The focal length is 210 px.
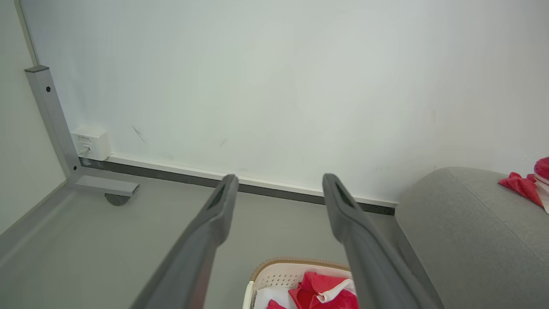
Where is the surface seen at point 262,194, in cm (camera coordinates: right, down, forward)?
(-4.4, 12.1, 80.6)

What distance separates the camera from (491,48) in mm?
525

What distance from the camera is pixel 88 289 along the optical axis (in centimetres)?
44.4

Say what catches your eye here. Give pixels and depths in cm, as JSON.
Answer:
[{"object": "clothing", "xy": [319, 296], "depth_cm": 41.1}, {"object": "basket", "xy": [277, 279], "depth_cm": 45.5}, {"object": "small white box", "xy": [91, 143], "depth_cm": 63.4}, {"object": "grey square metal post", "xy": [49, 111], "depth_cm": 46.1}]

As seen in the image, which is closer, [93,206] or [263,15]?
[263,15]

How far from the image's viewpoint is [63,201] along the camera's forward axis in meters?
0.596

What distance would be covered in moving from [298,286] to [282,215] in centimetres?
29.4

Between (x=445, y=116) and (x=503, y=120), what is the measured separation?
0.672 ft

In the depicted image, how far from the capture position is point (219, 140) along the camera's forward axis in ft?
2.240

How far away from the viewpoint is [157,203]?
2.208ft

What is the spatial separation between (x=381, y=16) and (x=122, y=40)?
659mm

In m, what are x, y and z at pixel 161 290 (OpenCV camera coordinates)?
(-0.030, 0.035, 0.056)

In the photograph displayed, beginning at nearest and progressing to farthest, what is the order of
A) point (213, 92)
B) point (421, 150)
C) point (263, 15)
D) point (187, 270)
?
point (187, 270) < point (263, 15) < point (213, 92) < point (421, 150)

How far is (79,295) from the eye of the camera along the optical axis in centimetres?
43.1

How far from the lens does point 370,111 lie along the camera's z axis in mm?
628

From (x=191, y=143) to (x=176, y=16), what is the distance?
349mm

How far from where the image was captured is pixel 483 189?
1.616ft
